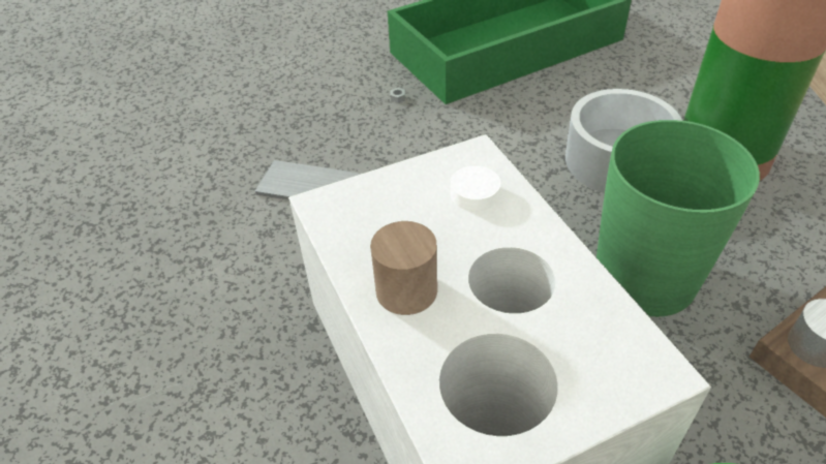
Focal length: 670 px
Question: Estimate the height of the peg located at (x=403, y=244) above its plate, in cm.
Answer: 2.5cm

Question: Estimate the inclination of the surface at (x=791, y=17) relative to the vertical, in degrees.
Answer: 29 deg

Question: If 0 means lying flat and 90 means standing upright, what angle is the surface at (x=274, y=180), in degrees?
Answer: 0 deg

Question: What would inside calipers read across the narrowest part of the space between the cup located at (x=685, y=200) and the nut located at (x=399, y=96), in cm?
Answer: 17.7cm

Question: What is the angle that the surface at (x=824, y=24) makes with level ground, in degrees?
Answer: 61 deg

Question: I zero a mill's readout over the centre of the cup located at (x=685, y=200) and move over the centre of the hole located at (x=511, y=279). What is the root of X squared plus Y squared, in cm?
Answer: 10.0cm

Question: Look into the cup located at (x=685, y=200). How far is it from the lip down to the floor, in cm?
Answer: 7.4cm

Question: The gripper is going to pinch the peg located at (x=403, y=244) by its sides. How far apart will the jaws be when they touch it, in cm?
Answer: 2.3cm

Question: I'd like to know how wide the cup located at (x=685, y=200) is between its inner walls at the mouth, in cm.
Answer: 5.9cm

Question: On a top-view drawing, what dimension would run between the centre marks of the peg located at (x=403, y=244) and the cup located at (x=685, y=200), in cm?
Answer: 13.6cm

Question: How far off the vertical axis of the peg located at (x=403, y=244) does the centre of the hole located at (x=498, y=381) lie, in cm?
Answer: 5.0cm

